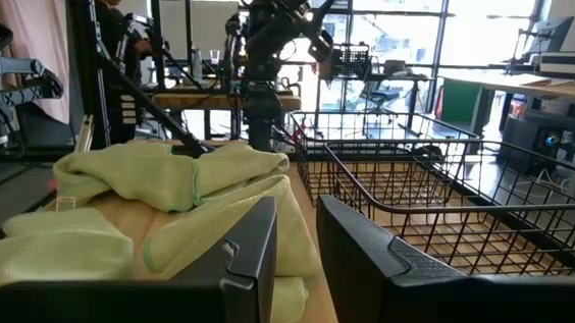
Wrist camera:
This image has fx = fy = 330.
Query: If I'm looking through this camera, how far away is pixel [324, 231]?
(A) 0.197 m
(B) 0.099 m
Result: B
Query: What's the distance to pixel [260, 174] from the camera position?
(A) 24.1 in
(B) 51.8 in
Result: A
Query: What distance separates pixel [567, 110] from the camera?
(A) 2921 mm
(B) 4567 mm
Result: A
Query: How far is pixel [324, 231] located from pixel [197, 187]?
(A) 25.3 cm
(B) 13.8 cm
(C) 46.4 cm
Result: C
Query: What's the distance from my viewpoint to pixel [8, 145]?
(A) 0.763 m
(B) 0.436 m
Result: A
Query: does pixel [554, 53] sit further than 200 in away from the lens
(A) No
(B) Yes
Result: A
